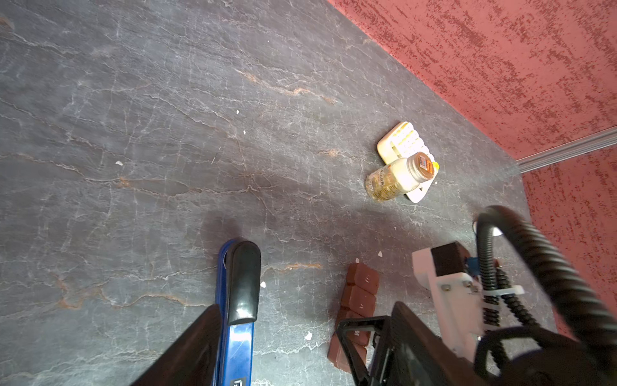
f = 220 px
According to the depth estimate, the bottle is 12.3 in from the camera.
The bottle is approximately 1.8 in in width.
